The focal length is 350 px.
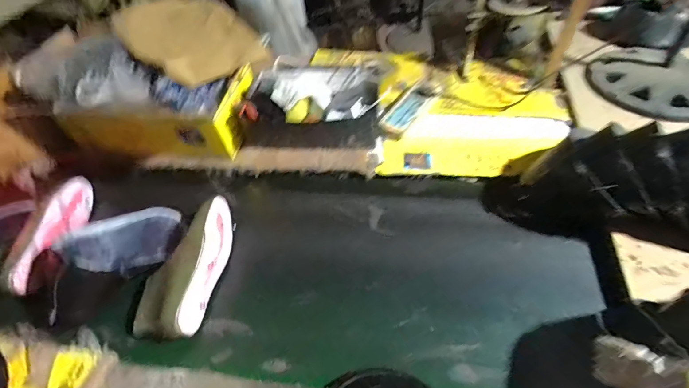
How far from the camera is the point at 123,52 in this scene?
747 mm

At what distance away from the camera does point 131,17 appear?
2.444ft

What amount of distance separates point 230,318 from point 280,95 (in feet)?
1.605

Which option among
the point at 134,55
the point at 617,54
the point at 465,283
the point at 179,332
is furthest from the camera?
the point at 617,54

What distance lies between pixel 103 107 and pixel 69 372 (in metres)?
0.503

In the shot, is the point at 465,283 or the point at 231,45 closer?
the point at 465,283

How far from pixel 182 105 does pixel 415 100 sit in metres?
0.536

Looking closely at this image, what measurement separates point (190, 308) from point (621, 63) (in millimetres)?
1243

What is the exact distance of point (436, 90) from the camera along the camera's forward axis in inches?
35.92

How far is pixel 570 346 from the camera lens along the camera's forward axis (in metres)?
0.519

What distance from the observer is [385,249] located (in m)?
0.711

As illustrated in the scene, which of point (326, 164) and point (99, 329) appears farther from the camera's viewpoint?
point (326, 164)

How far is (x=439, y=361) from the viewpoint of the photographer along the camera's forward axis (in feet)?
1.857

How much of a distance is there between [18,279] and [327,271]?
0.588 m

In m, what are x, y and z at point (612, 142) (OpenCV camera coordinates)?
(0.435, -0.083, 0.567)

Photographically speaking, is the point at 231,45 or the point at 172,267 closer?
the point at 172,267

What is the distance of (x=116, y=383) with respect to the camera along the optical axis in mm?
553

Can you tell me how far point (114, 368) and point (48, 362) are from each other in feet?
0.371

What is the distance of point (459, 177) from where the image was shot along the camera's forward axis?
78.8 centimetres

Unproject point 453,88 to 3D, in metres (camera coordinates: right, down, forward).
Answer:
(0.312, -0.302, 1.003)

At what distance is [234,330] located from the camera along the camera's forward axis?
0.623m

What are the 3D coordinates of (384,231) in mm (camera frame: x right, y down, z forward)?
(84, 80, 736)

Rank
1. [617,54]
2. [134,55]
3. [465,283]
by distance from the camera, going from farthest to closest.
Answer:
1. [617,54]
2. [134,55]
3. [465,283]
